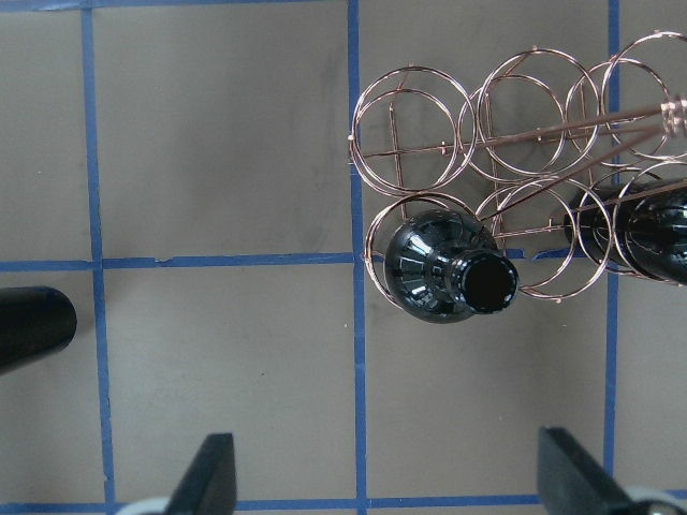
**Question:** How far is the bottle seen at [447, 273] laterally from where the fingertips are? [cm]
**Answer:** 3.5 cm to the right

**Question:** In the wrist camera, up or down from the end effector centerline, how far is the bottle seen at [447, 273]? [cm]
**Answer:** 4.5 cm up

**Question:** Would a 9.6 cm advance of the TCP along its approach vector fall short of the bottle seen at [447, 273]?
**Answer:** no

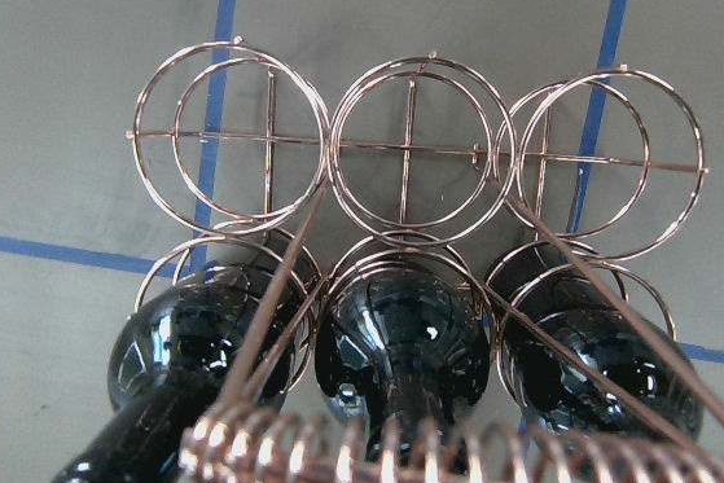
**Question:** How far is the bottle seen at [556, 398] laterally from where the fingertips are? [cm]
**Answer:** 5.7 cm to the right

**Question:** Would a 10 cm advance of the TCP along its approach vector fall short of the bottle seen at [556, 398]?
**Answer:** no

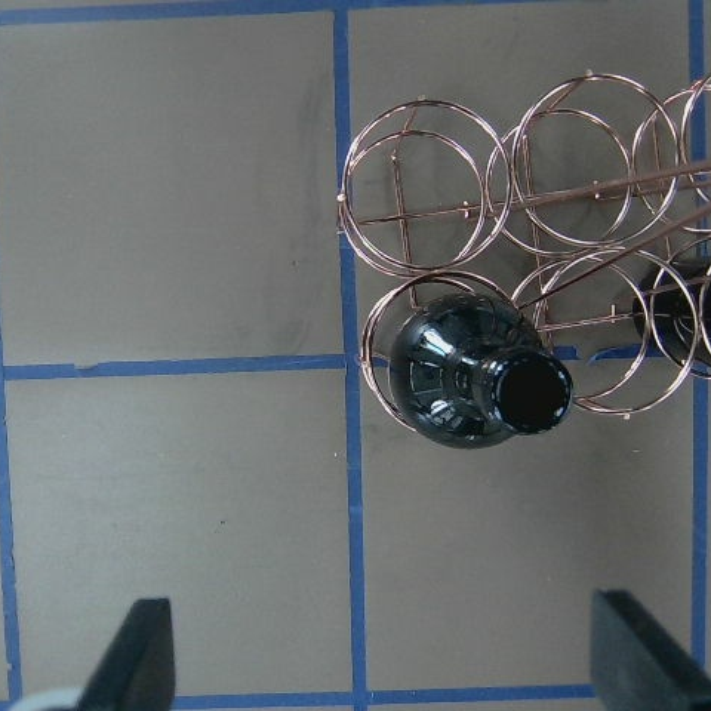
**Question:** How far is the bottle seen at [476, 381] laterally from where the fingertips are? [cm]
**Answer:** 4.0 cm to the right

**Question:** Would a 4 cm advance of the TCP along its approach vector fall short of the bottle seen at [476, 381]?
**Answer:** yes

